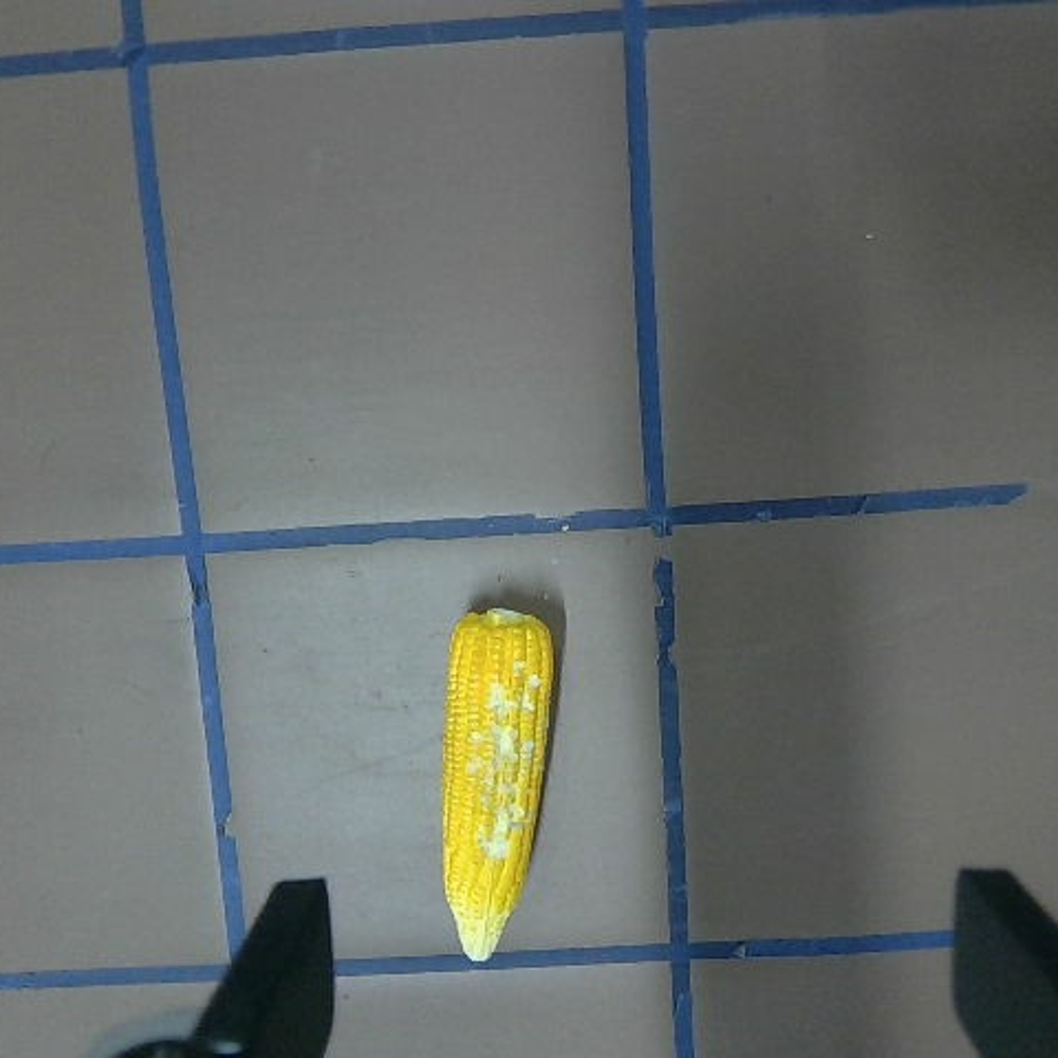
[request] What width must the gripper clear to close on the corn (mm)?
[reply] 48 millimetres
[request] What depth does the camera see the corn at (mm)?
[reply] 487 millimetres
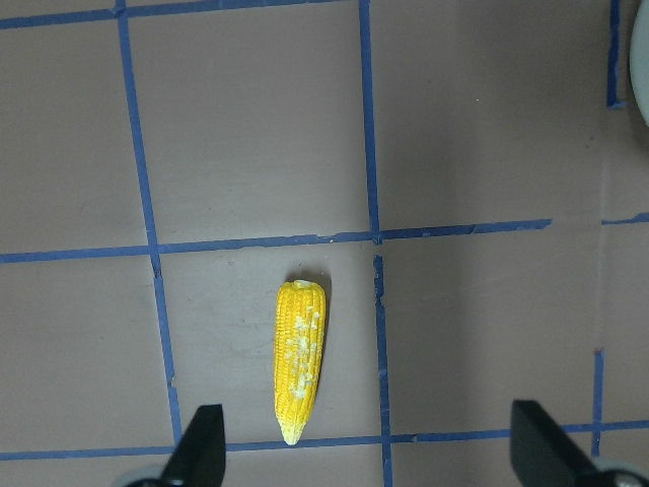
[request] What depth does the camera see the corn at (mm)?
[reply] 467 millimetres
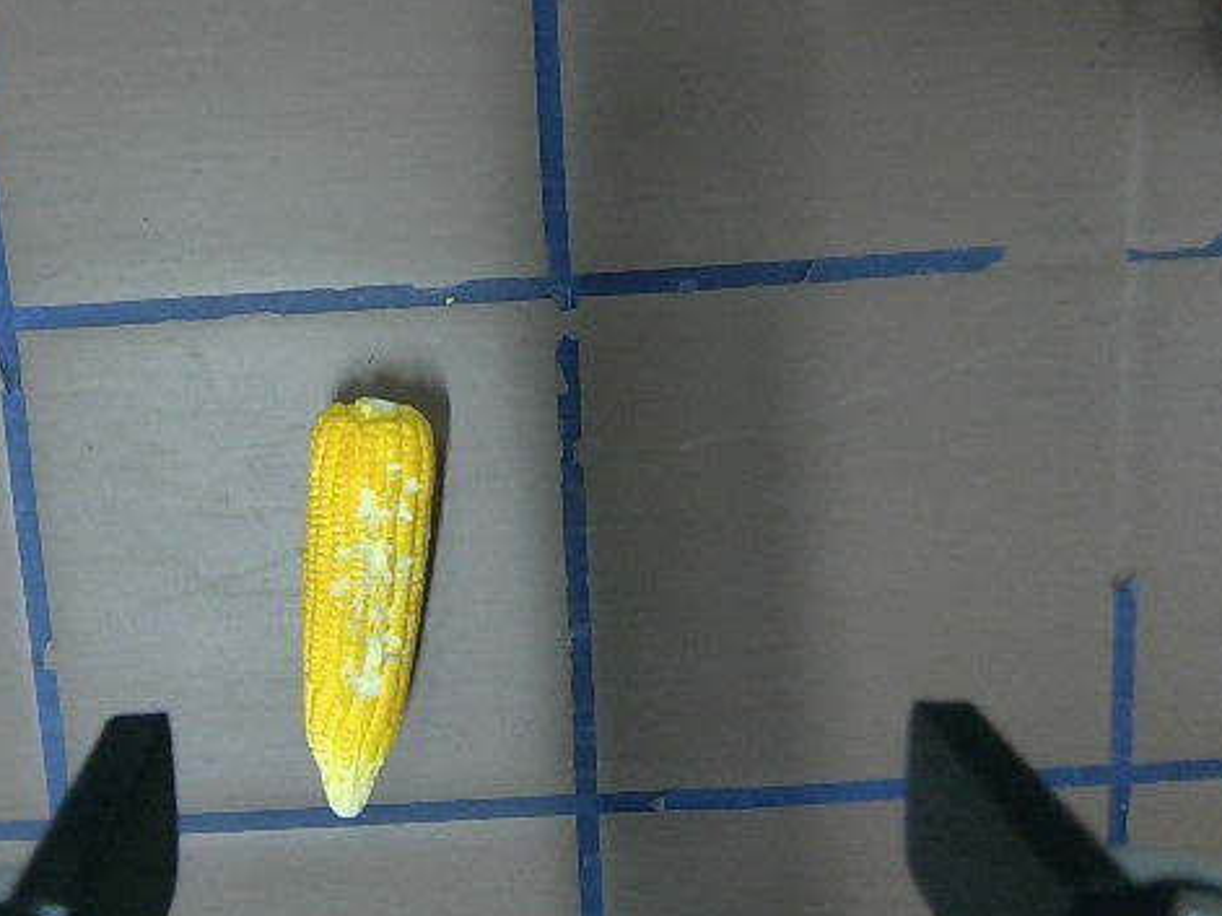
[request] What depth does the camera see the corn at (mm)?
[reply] 480 millimetres
